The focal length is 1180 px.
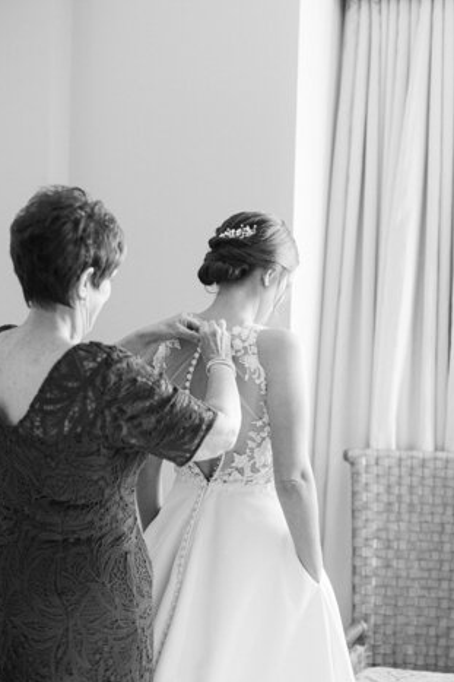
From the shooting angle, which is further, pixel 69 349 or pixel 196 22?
pixel 196 22

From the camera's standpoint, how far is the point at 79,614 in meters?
2.02

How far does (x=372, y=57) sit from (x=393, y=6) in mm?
164

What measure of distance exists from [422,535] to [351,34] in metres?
1.54

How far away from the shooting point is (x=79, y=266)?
6.35 feet

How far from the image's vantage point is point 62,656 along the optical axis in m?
2.02

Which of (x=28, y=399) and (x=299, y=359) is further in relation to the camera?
(x=299, y=359)

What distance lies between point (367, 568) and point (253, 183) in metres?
1.16

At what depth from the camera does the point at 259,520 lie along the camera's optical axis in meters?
2.53

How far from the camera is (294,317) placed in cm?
343

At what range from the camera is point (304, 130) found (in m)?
3.44

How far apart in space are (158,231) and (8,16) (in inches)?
32.1

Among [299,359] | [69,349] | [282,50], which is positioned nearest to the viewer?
[69,349]

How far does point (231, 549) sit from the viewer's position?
2.52 m

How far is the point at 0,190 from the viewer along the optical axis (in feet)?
12.0

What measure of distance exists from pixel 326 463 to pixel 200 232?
82 centimetres

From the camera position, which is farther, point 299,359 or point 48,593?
point 299,359

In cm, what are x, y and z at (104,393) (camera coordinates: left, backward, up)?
(20, -189, -8)

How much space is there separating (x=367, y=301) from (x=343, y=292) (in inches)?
3.0

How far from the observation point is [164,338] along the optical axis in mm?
2445

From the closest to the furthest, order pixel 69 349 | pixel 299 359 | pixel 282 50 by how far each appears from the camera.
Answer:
pixel 69 349, pixel 299 359, pixel 282 50

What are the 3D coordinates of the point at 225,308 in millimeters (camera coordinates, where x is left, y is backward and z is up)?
(3, -2525, 69)

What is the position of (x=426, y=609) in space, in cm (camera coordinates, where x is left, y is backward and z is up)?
(-57, -338, -77)
